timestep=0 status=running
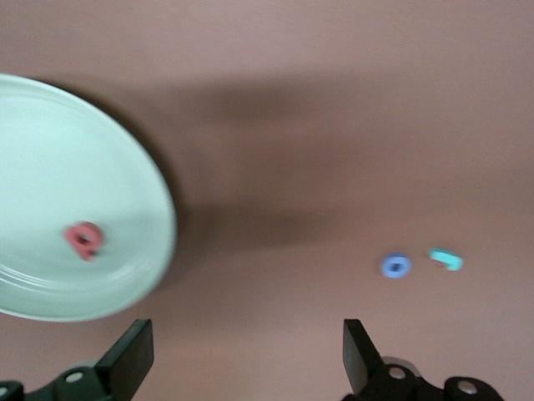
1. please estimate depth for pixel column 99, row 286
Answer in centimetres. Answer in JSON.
{"value_cm": 27.9}
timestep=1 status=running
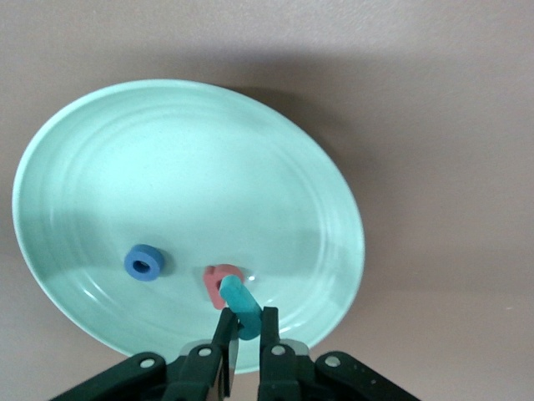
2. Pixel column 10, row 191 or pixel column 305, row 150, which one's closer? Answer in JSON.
{"value": "pixel column 305, row 150"}
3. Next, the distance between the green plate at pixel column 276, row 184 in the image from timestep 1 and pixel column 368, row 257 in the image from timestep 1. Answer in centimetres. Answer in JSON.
{"value_cm": 7.9}
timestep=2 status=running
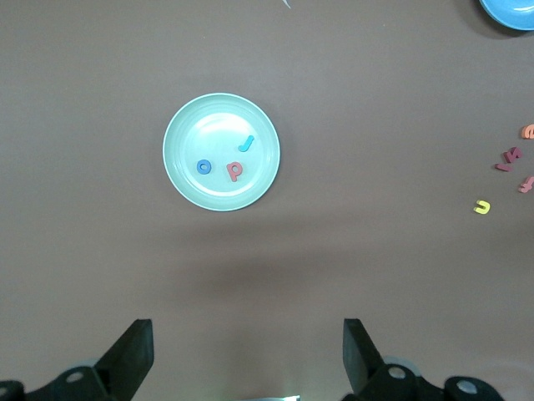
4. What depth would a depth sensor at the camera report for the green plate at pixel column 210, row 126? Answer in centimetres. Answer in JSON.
{"value_cm": 55.6}
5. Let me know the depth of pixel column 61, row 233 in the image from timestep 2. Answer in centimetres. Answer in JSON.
{"value_cm": 58.5}
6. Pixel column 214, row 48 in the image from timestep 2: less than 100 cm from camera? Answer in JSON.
{"value": true}
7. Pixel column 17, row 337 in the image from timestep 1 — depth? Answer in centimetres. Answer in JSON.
{"value_cm": 25.9}
